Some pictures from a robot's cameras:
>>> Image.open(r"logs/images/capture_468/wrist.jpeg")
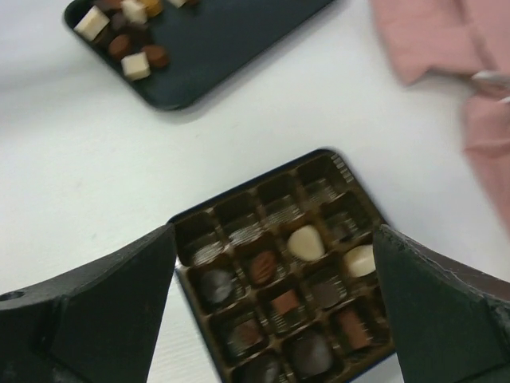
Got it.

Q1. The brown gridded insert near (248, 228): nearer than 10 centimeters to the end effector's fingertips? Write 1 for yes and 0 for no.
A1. 0

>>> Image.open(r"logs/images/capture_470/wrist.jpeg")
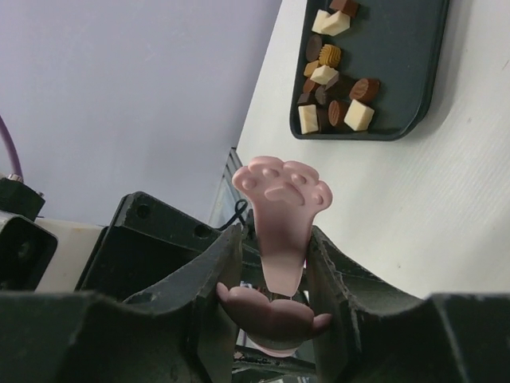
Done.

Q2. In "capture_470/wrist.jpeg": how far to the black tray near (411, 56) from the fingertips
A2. It's 26.5 centimeters.

